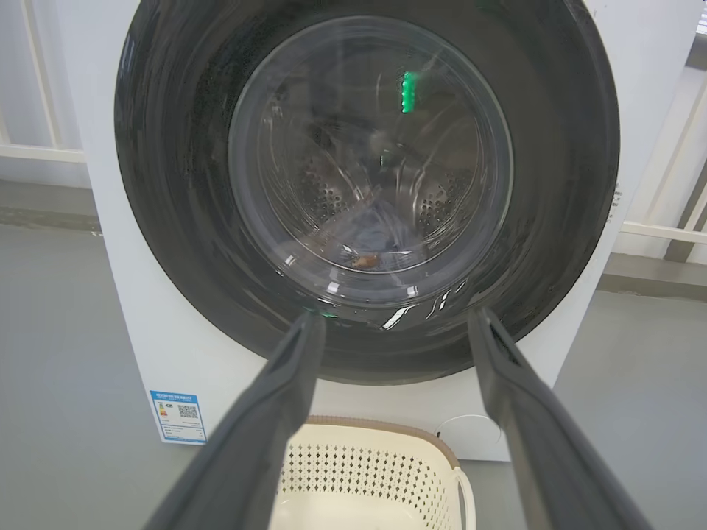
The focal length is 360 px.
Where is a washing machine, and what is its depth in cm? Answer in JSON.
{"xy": [367, 157], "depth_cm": 39.7}
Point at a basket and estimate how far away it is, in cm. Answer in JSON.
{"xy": [373, 475], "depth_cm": 51.4}
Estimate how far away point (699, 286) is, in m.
1.233
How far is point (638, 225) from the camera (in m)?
1.257
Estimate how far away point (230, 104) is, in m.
0.336
